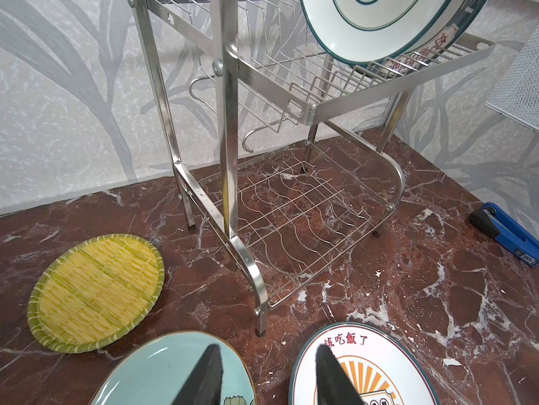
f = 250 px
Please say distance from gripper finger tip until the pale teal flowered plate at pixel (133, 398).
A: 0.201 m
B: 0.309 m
B: 0.309 m
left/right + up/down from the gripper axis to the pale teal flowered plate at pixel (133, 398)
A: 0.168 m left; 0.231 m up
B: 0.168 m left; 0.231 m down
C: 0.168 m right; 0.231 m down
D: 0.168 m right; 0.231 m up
B: 0.168 m left; 0.231 m down
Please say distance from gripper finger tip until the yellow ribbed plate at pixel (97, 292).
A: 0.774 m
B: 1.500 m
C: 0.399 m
C: 0.399 m
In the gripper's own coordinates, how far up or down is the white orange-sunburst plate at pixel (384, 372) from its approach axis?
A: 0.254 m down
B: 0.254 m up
A: 0.254 m down
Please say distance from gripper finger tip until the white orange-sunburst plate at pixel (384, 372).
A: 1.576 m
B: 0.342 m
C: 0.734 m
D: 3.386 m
B: 0.342 m
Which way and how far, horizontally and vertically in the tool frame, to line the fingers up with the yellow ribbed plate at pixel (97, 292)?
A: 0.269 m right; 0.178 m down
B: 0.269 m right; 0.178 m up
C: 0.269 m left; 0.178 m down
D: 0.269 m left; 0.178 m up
C: 0.269 m left; 0.178 m down
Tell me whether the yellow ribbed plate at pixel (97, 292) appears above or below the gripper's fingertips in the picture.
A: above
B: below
A: above
